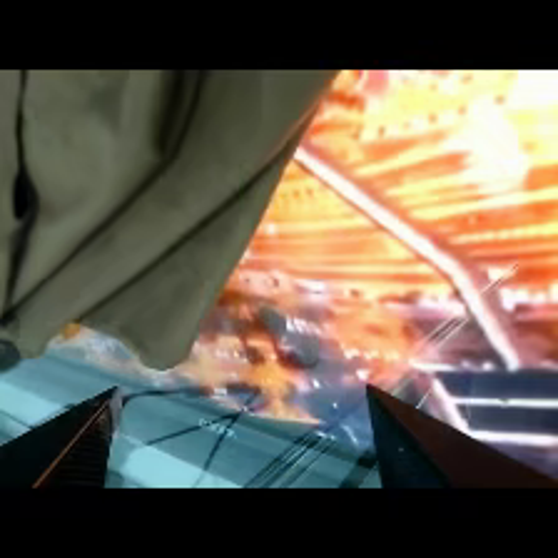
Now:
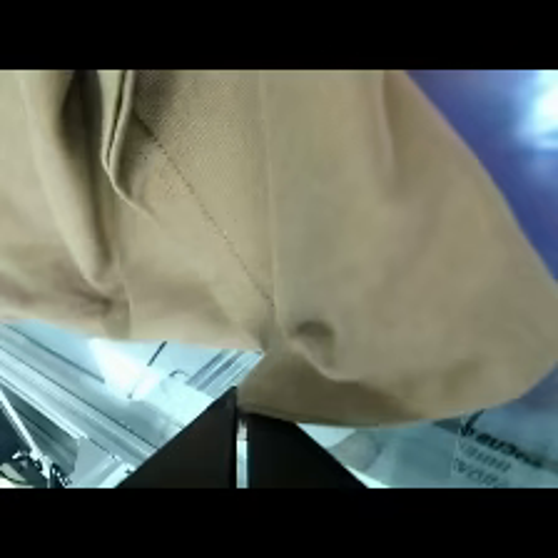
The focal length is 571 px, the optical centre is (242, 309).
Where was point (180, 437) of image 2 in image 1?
on the gripper
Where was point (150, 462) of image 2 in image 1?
on the gripper
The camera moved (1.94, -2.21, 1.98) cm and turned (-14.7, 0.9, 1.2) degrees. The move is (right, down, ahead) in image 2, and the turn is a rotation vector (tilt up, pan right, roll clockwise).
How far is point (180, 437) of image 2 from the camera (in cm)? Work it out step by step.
In image 1: it moves with the camera, so can't triangulate
Depth ≈ 15.2 cm
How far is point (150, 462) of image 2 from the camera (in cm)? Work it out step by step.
In image 1: it moves with the camera, so can't triangulate
Depth ≈ 13.7 cm
